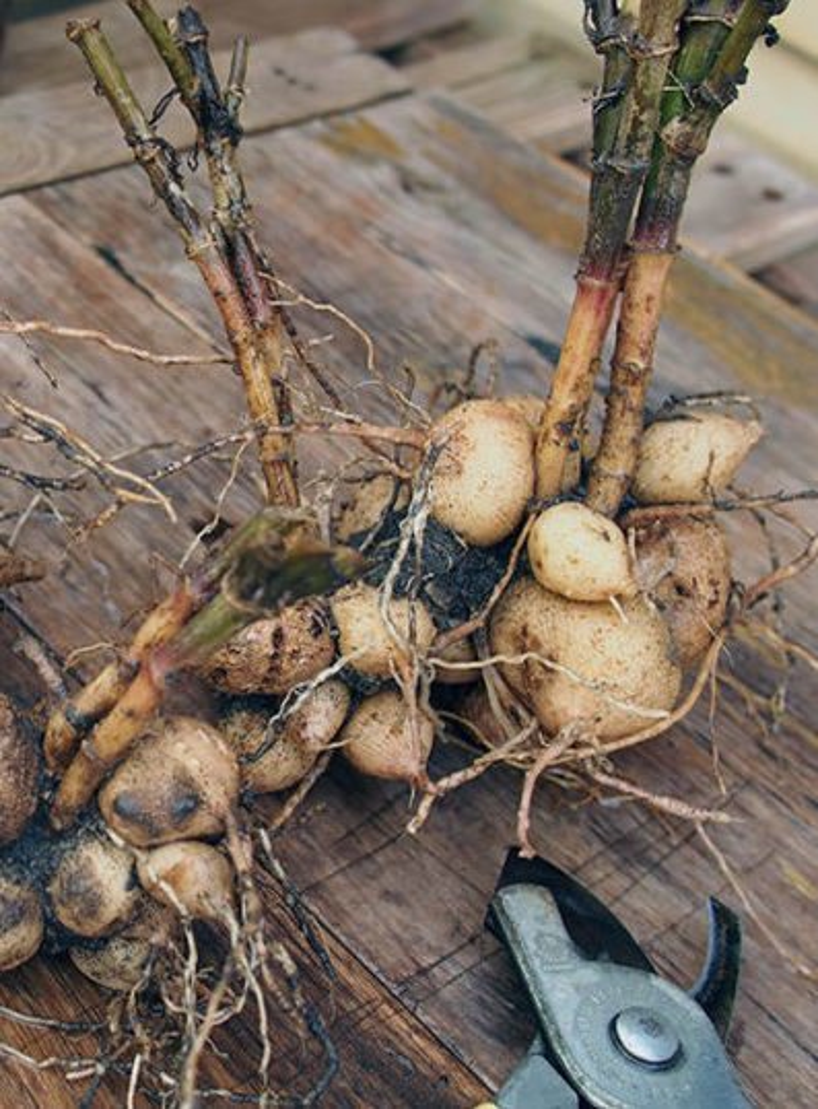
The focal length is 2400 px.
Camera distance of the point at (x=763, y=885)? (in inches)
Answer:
28.4
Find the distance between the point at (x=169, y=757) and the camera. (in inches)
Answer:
25.2
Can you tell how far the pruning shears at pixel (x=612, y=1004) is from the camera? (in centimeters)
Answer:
64.8
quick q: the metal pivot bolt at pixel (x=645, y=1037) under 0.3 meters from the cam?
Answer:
No
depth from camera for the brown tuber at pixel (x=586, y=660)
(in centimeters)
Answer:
68.9
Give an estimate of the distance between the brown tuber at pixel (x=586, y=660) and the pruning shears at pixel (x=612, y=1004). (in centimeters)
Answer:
10.0
